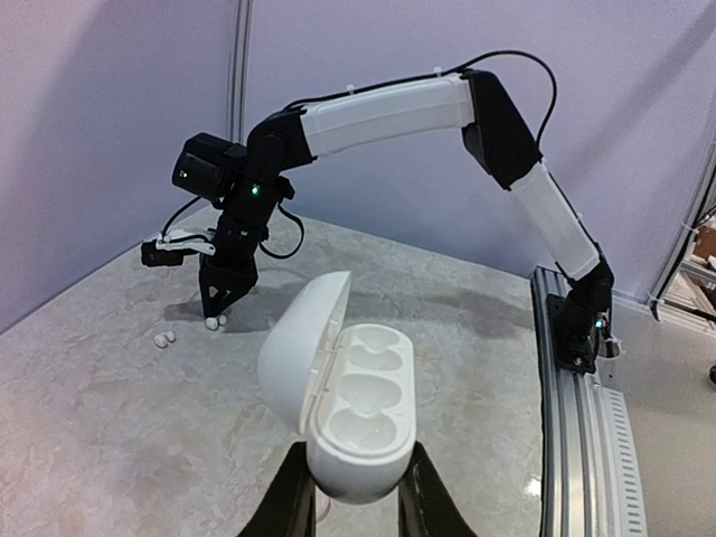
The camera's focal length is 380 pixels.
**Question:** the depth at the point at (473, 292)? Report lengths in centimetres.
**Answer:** Approx. 63.8 centimetres.

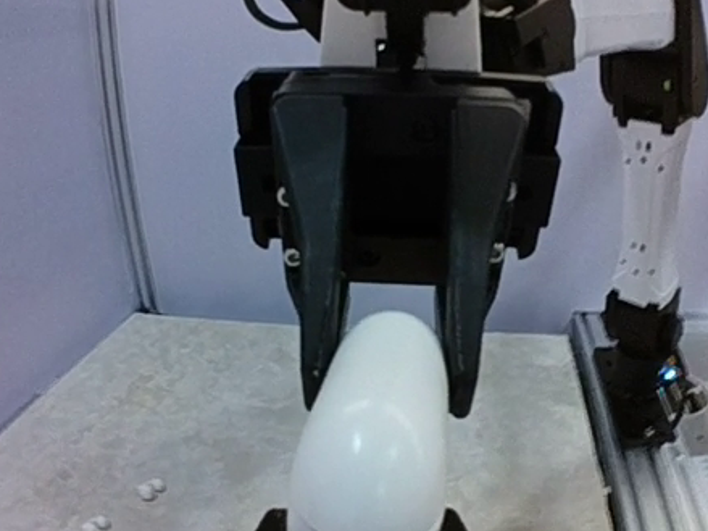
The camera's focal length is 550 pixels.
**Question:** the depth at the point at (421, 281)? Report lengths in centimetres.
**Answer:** Approx. 17.9 centimetres.

